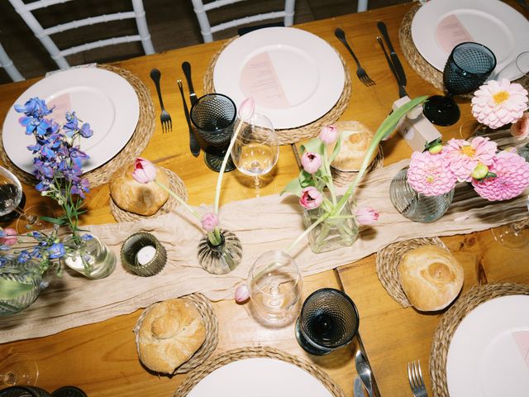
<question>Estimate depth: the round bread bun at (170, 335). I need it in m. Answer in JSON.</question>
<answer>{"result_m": 0.945}</answer>
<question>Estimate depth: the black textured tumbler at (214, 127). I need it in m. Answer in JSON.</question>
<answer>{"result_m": 1.105}</answer>
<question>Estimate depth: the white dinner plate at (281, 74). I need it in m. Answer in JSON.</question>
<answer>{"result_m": 1.217}</answer>
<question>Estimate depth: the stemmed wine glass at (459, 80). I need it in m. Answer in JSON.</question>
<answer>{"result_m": 1.092}</answer>
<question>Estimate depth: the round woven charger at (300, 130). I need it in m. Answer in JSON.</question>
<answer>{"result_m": 1.155}</answer>
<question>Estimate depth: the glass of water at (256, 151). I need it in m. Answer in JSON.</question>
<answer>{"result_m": 1.118}</answer>
